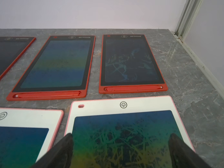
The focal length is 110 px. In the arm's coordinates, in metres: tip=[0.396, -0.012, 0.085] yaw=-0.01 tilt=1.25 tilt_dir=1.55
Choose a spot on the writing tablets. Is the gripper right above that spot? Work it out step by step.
Writing tablets: pixel (123, 135)
Going straight down, the gripper lands at: (119, 159)
Gap right in the image ≈ 0.006 m
Gap up in the image ≈ 0.029 m
Image right, in the arm's axes = (cos(yaw), sin(yaw)) = (cos(-0.01), sin(-0.01)) = (1.000, -0.010)
Image up, in the arm's axes = (-sin(yaw), cos(yaw)) = (0.010, 1.000)
Move = gap right * image right + gap up * image up = 0.006 * (1.000, -0.010) + 0.029 * (0.010, 1.000) = (0.006, 0.029) m
New position = tip + move = (0.396, -0.012) + (0.006, 0.029) = (0.402, 0.017) m
Distance to move = sqrt(0.006^2 + 0.029^2) = 0.030 m
Lined up (within 0.02 m)? 0.030 >= 0.02, so no
